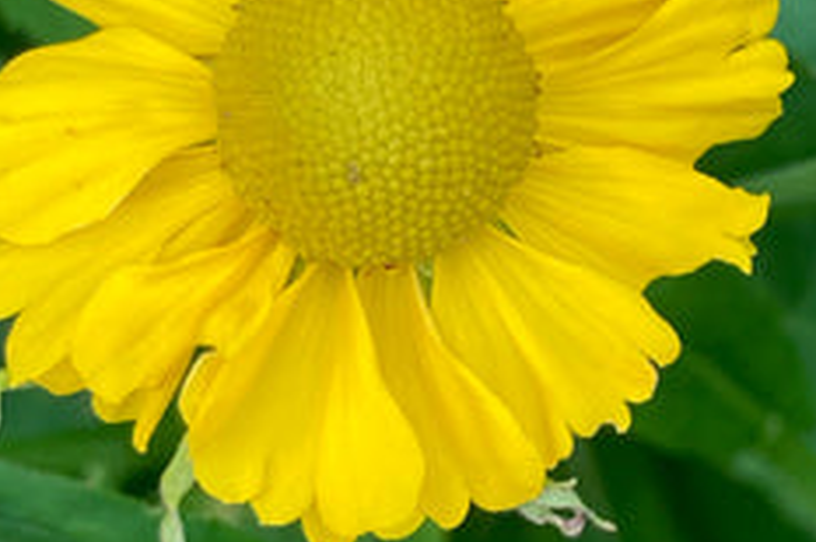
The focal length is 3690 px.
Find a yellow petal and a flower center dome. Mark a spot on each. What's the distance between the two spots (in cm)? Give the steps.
Yellow petal: pixel (306, 417), depth: about 25.0 cm
Flower center dome: pixel (372, 106), depth: about 24.7 cm
Offset in the image plane: about 2.2 cm
Depth offset = 25.0 - 24.7 = 0.3 cm
Distance = sqrt(offset in the image plane^2 + depth offset^2) = sqrt(2.2^2 + 0.3^2) = 2.2 cm
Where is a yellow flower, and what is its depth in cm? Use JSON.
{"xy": [365, 110], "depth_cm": 24.7}
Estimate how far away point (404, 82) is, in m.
0.247
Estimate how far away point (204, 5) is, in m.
0.254
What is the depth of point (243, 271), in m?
0.251
